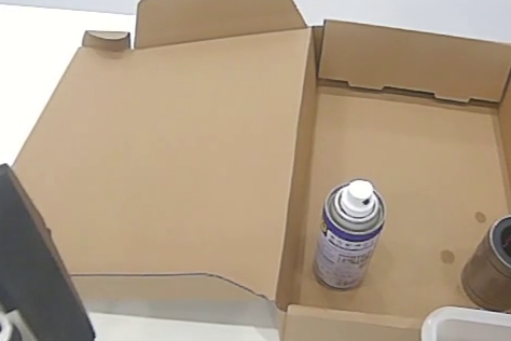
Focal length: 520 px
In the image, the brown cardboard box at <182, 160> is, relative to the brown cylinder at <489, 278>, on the left.
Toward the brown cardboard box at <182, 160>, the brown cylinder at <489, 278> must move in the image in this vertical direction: up.
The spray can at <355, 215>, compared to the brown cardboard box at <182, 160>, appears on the right side in the image.
